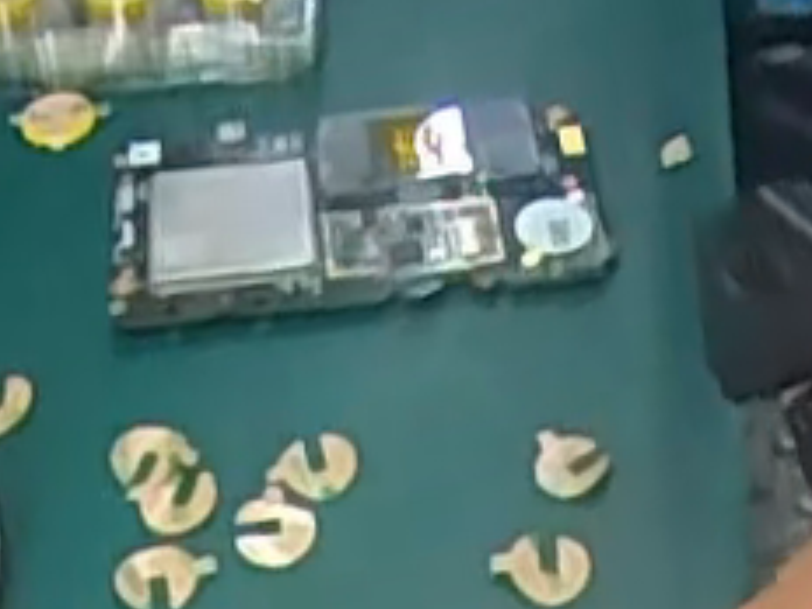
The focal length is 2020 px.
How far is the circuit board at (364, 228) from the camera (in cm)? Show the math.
Edges: (111, 235), (597, 184)
Actual span ≈ 12.7 cm
Span in the image = √((597 - 111)² + (235 - 184)²) = 489 px
Depth = focal length × actual span / span in the image = 2020 × 12.7 / 489 = 52.5 cm
